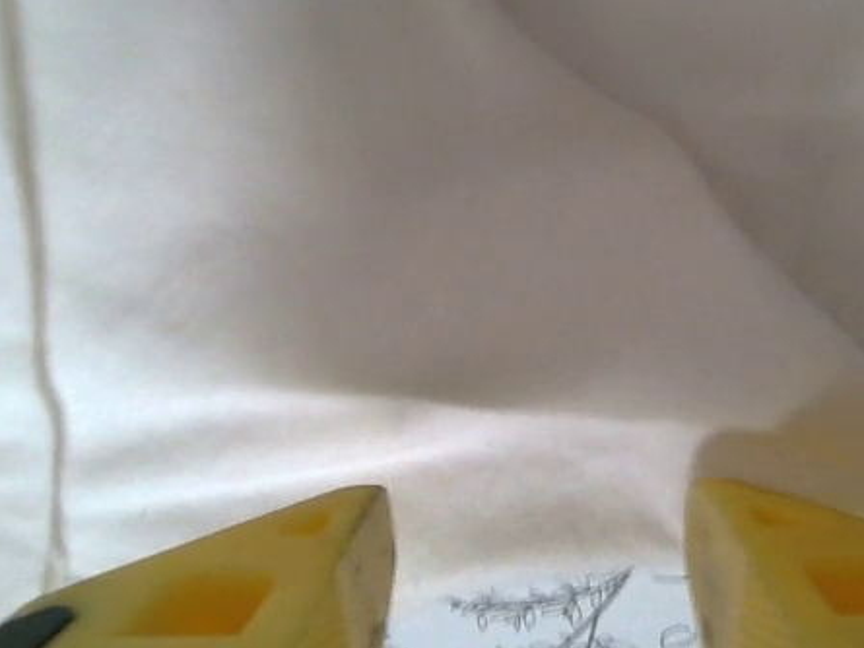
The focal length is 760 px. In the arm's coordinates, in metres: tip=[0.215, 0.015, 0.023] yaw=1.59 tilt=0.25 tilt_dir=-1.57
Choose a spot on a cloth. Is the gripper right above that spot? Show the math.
Cloth: at (498, 142)
Spot straight below the gripper: (567, 432)
Gap right in the image ≈ -0.009 m
Gap up in the image ≈ 0.043 m
Image right, in the arm's axes = (cos(yaw), sin(yaw)) = (cos(1.59), sin(1.59)) = (-0.019, 1.000)
Image up, in the arm's axes = (-sin(yaw), cos(yaw)) = (-1.000, -0.019)
Move = gap right × image right + gap up × image up = -0.009 × (-0.019, 1.000) + 0.043 × (-1.000, -0.019) = (-0.043, -0.010) m
Goal = tip + move = (0.215, 0.015) + (-0.043, -0.010) = (0.172, 0.005) m
Length of the move = √((-0.043)² + (-0.010)²) = 0.044 m
Lined up (within 0.02 m)? 0.044 ≥ 0.02, so no
